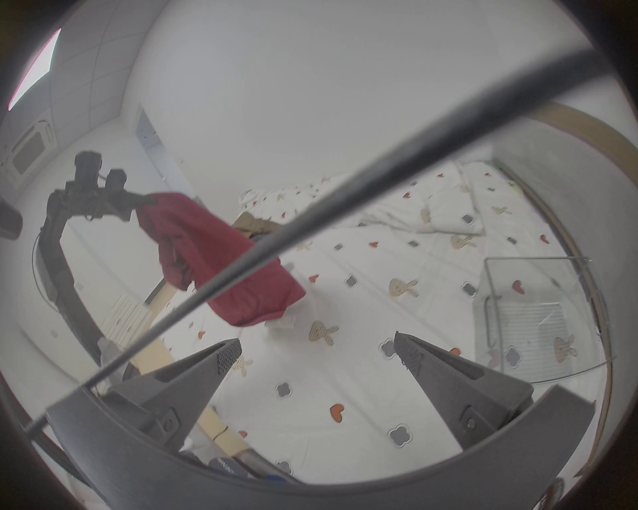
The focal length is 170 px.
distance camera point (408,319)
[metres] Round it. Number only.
0.37
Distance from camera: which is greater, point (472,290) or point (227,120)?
point (227,120)
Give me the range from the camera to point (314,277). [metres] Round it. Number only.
0.61
